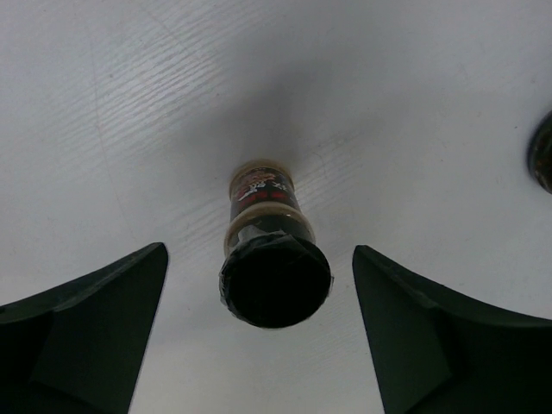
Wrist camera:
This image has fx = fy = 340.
the spot at pixel [348, 254] vs the spot at pixel [337, 136] nearer camera: the spot at pixel [337, 136]
camera-to-black-capped jar seen at [263, 194] distance: 0.157 metres
real distance the spot at pixel [131, 337] to the black-capped jar seen at [263, 194]: 0.080 metres
depth order the spot at pixel [131, 337] vs the spot at pixel [264, 142] - farther: the spot at pixel [264, 142]
the spot at pixel [247, 36] → the spot at pixel [264, 142] length: 0.057 metres
real distance the spot at pixel [333, 332] to the spot at pixel [387, 70]: 0.192 metres
